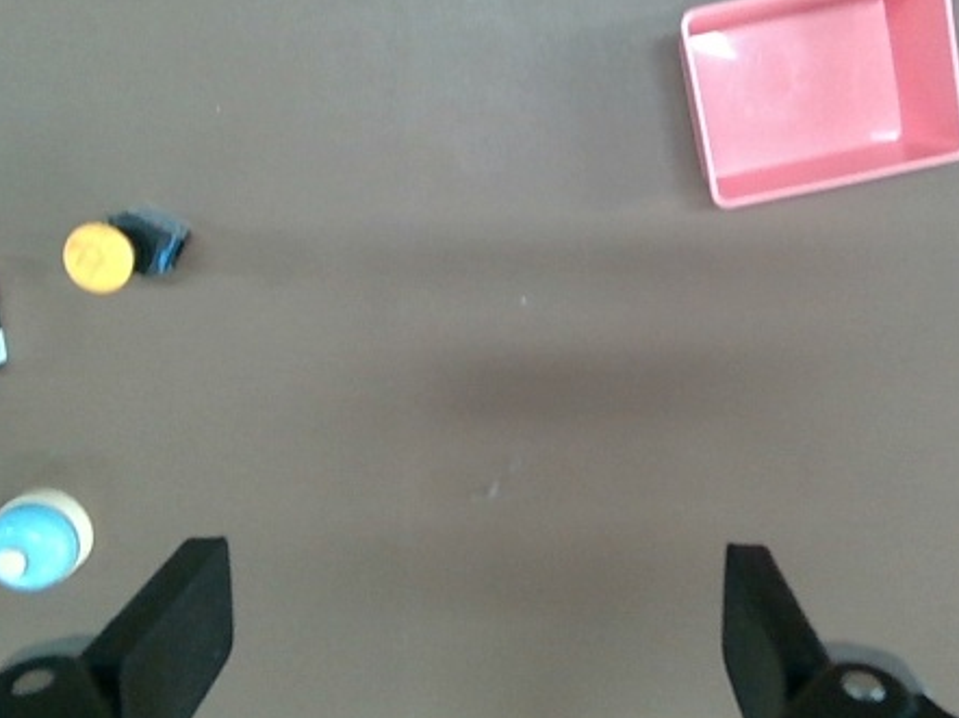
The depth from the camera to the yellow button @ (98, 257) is 0.471 metres.
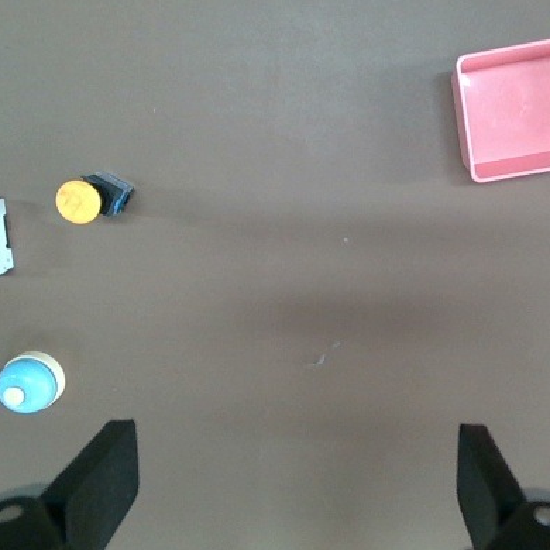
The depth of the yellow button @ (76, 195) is 0.479 metres.
